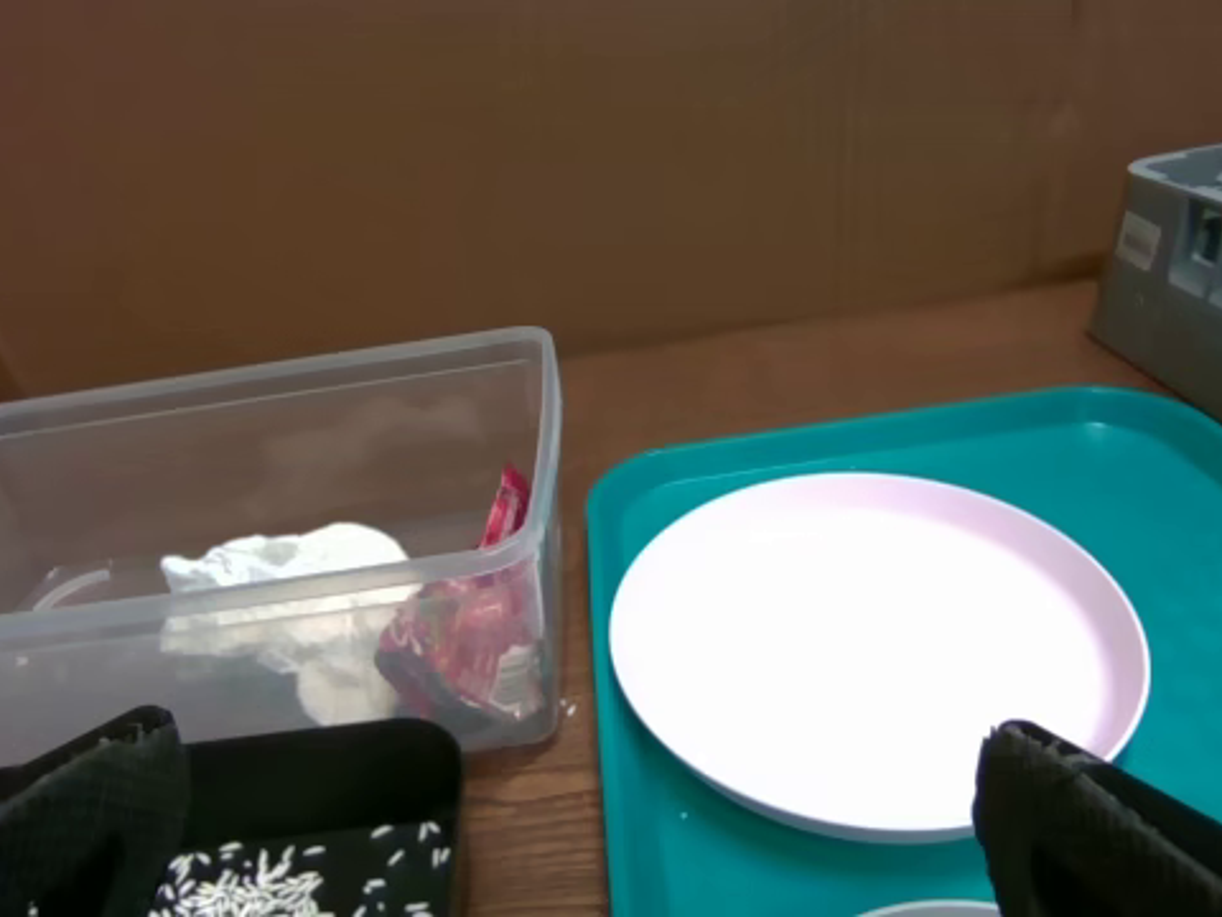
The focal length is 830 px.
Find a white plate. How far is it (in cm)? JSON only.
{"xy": [864, 612], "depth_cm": 33.1}
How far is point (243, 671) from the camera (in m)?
0.270
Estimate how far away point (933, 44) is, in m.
0.513
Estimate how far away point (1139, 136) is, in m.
0.547
